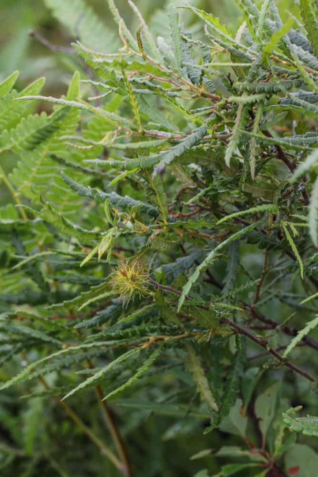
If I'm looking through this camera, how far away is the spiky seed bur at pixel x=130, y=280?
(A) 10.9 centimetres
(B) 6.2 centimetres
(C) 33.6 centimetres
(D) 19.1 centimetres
(C) 33.6 centimetres
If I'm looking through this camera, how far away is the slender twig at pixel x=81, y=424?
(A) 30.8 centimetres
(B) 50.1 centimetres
(B) 50.1 centimetres
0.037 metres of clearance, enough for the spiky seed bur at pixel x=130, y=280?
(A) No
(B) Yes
(B) Yes
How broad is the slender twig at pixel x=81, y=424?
0.4 centimetres.
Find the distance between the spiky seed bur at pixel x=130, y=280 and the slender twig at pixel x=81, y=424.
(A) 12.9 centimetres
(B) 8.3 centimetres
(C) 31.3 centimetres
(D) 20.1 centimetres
(D) 20.1 centimetres
